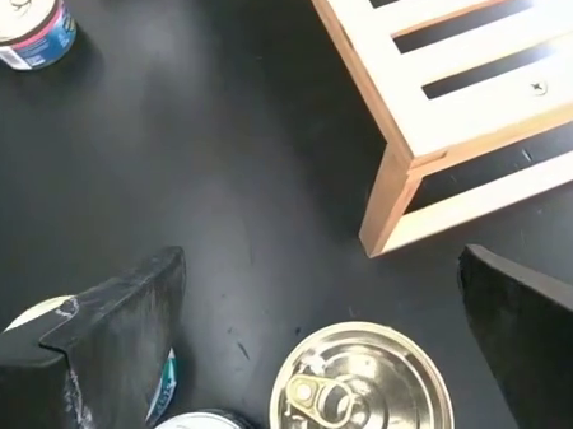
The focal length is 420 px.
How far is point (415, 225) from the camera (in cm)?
29.8
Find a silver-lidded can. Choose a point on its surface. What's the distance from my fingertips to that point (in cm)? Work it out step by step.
Where the fingertips would meet: pixel (329, 268), depth ≈ 10.9 cm
Silver-lidded can: pixel (359, 379), depth ≈ 19.7 cm
Forward = object depth - fingertip depth = 19.7 - 10.9 = 8.8 cm
Right of the fingertips ≈ 2.3 cm
Down from the fingertips ≈ 6.9 cm
Distance = √(forward² + right² + down²) = √(8.8² + 2.3² + 6.9²) = 11.4 cm
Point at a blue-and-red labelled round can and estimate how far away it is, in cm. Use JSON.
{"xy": [17, 17], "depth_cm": 37.0}
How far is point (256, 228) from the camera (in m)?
0.32
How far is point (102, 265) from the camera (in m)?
0.32
